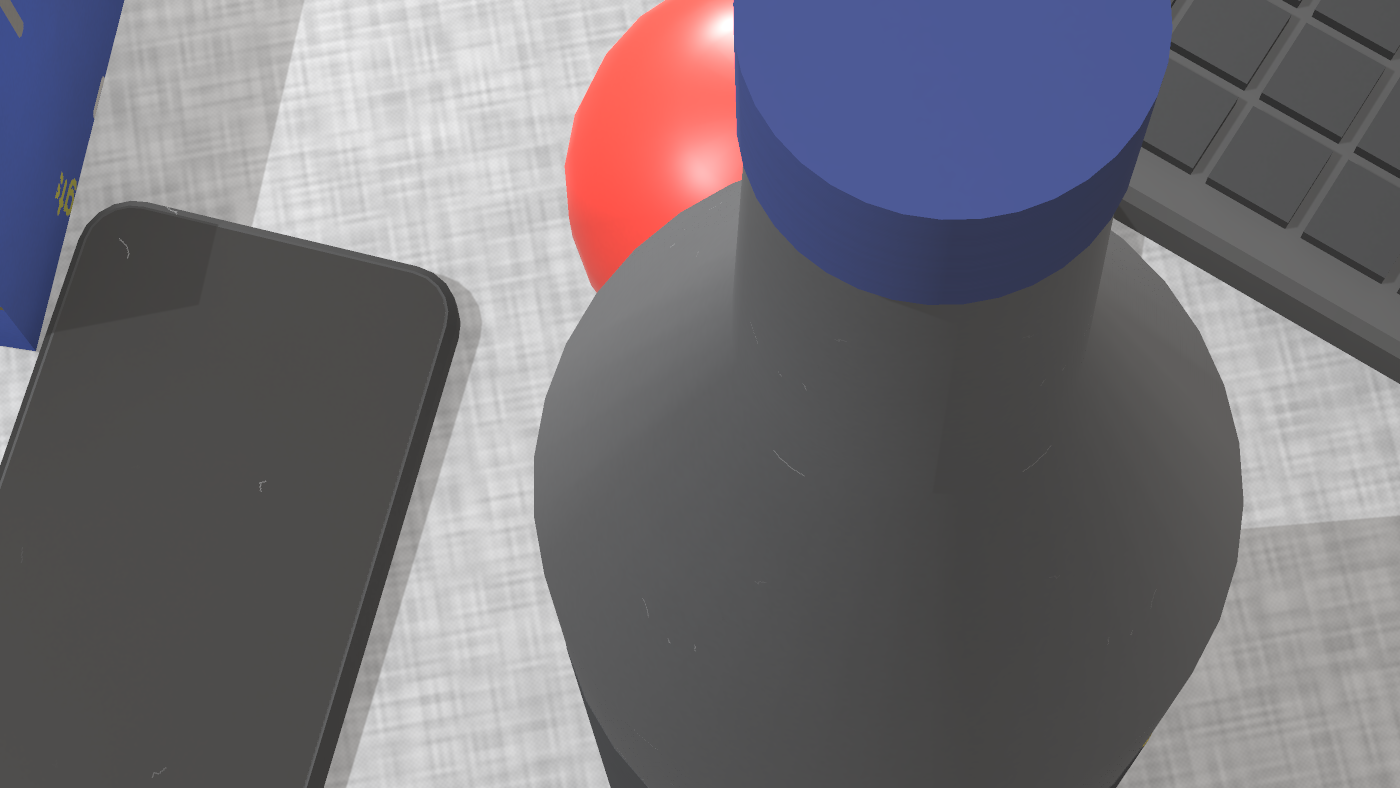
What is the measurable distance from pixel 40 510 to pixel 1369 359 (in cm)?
23.3

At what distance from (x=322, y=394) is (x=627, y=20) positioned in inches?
3.62

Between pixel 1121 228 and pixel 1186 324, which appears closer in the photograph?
pixel 1186 324

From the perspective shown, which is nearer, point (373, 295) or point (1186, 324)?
point (1186, 324)

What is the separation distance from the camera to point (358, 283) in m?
0.501

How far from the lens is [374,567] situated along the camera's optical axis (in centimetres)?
48.5

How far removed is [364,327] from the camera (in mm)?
498

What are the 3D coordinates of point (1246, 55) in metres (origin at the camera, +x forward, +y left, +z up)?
(0.500, -0.097, 0.060)

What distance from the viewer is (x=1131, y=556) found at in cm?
27.3

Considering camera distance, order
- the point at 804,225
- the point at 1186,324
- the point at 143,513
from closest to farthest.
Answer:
the point at 804,225 → the point at 1186,324 → the point at 143,513

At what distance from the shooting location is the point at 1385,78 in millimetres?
502

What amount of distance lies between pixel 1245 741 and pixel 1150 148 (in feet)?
0.343

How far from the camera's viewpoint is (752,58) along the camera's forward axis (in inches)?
7.58

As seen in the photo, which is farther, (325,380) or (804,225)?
(325,380)

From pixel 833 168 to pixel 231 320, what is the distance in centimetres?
32.2

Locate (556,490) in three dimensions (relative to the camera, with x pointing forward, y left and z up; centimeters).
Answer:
(29.6, 1.5, -1.0)

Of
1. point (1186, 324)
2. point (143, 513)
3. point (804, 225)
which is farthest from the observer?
point (143, 513)

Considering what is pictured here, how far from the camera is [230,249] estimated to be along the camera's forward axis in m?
0.503

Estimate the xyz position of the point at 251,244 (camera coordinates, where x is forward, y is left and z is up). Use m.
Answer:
(0.503, 0.080, 0.027)

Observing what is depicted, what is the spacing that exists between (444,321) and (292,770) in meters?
0.083

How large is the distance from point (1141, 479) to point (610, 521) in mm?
53

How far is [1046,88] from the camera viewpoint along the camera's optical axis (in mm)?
191

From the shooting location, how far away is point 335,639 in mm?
481
